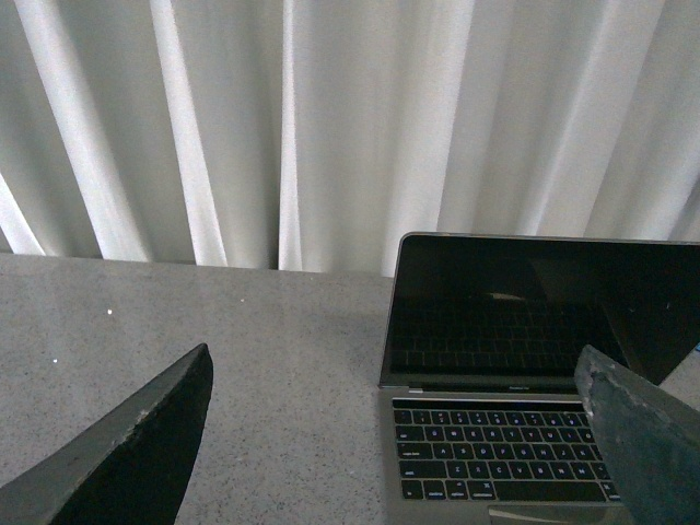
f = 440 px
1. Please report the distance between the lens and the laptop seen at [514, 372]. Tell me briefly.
42.9 cm, roughly.
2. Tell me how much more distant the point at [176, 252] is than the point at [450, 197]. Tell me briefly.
The point at [176, 252] sits 10.3 cm further back.
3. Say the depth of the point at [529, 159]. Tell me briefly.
About 58.1 cm.
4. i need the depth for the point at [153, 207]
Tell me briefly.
Roughly 63.6 cm.
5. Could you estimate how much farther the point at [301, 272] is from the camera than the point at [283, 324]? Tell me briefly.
10.4 cm behind.
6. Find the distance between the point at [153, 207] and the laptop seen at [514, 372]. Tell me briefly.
Somewhere around 53.1 cm.
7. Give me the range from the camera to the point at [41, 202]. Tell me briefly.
About 63.3 cm.
